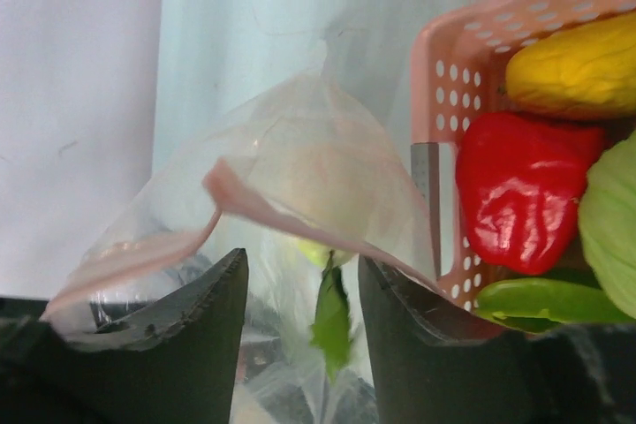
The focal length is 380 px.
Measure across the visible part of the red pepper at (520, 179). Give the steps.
Physical size ≈ 8.3 cm
Edges: (494, 264), (540, 119)
Apparent size = √((540 - 494)² + (264 - 119)²) = 152 px
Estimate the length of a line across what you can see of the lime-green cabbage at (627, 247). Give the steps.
Physical size ≈ 7.6 cm
Edges: (627, 140), (627, 313)
Apparent size = 313 - 140 = 173 px
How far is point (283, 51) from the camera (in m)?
0.397
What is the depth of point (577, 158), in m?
0.177
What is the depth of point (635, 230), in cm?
14.3
